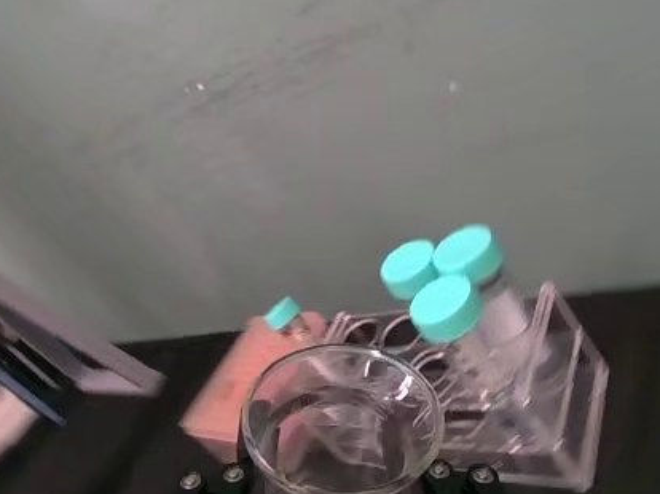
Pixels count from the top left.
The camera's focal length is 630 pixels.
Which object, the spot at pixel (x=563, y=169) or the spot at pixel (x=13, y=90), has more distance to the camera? Probably the spot at pixel (x=13, y=90).
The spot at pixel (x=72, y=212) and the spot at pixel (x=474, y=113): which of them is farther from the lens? Probably the spot at pixel (x=72, y=212).
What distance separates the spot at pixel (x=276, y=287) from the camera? 1046 millimetres from the camera.
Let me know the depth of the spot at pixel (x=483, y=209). The camera is 753 millimetres from the spot at pixel (x=483, y=209).
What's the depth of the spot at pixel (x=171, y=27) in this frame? I'd say 785 millimetres.
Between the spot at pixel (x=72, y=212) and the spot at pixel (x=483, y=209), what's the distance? Approximately 817 millimetres.
